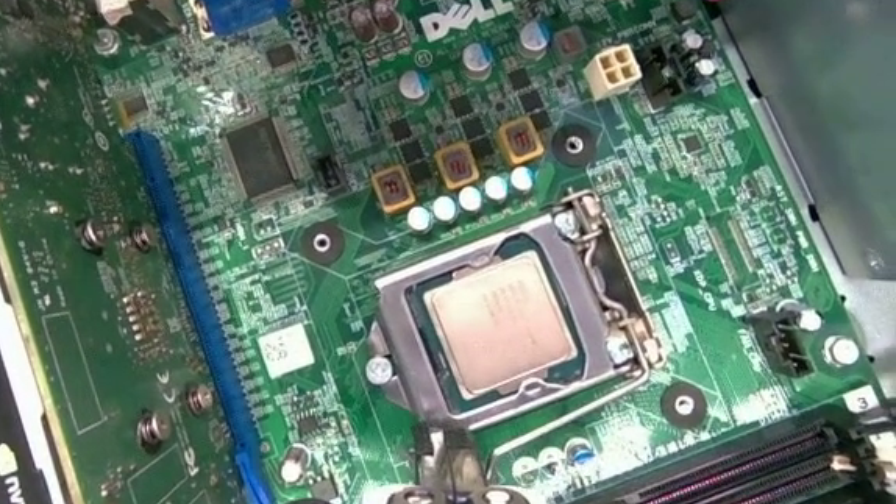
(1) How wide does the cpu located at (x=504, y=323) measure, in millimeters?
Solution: 31 millimeters
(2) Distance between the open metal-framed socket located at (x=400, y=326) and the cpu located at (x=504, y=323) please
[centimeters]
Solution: 2.8 centimeters
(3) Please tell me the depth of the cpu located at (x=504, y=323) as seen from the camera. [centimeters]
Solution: 16.2 centimeters
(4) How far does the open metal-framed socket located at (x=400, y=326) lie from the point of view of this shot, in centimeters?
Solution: 16.4 centimeters
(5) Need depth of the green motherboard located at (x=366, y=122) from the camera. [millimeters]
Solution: 176 millimeters
